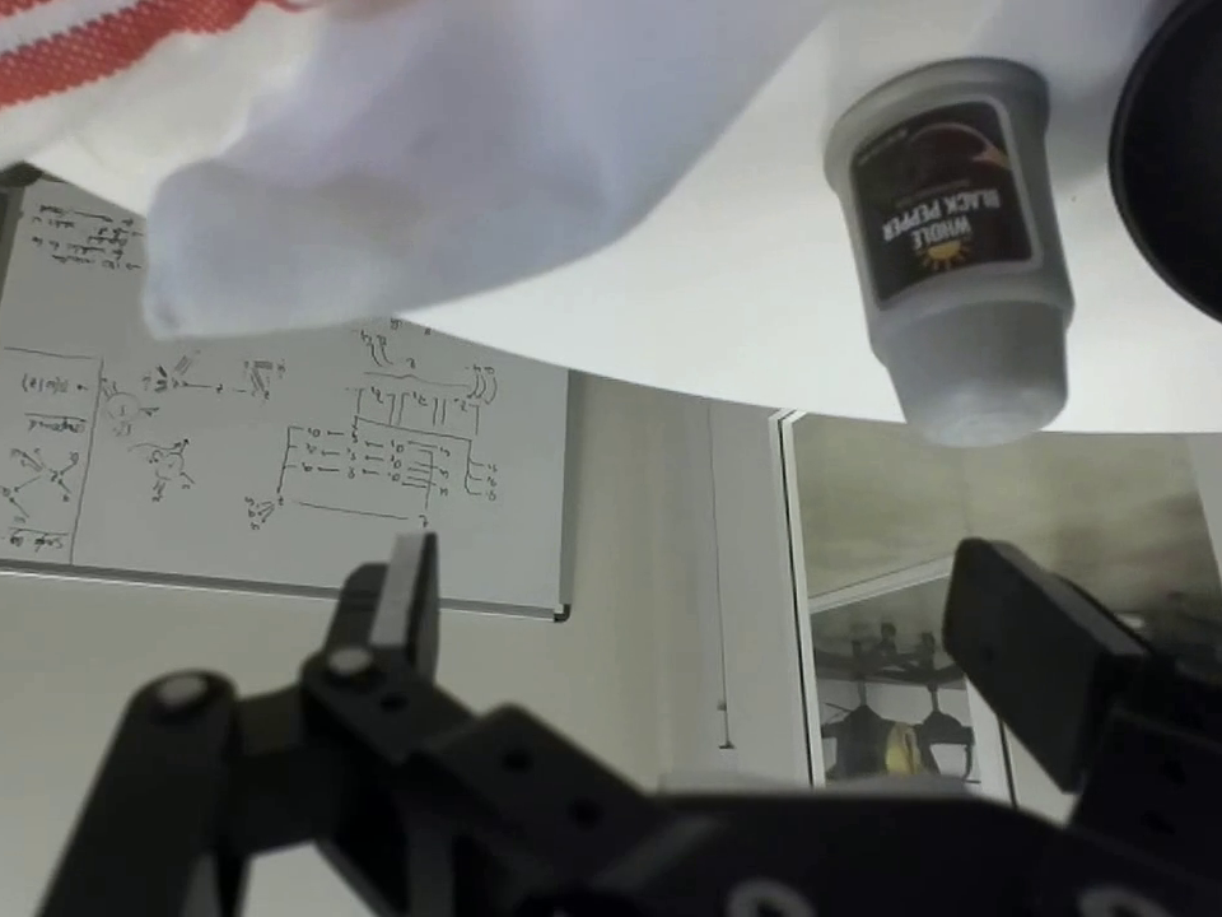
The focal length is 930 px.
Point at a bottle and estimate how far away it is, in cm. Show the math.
Position in the image: (934, 154)
Opposite edges: (928, 65), (975, 445)
Size in the image = √((975 - 928)² + (445 - 65)²) = 383 px
True size ≈ 7.9 cm
Depth = focal length · true size / size in the image = 930 · 7.9 / 383 = 19.2 cm
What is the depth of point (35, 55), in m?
0.153
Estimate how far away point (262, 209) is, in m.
0.114
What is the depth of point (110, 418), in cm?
136.1
